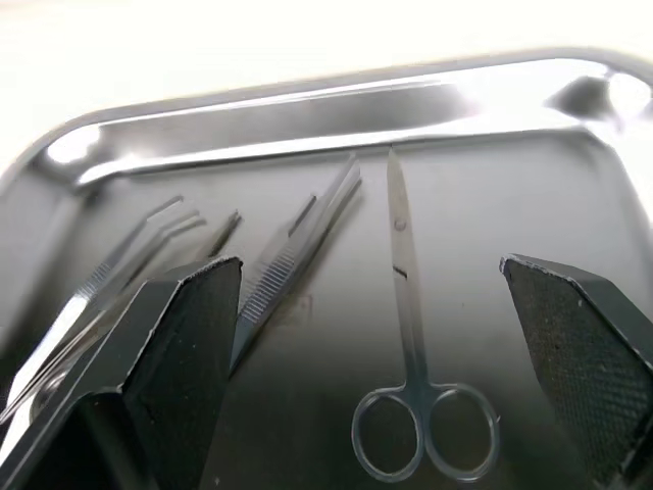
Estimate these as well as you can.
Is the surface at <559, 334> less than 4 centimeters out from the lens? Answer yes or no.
No.
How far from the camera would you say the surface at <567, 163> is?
13.9 centimeters.
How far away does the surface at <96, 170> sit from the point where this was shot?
18.4 centimeters.
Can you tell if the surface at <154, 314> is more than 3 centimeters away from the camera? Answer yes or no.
Yes.
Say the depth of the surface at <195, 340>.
7.0 centimeters.
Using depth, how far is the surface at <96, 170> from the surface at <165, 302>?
15.0 centimeters.
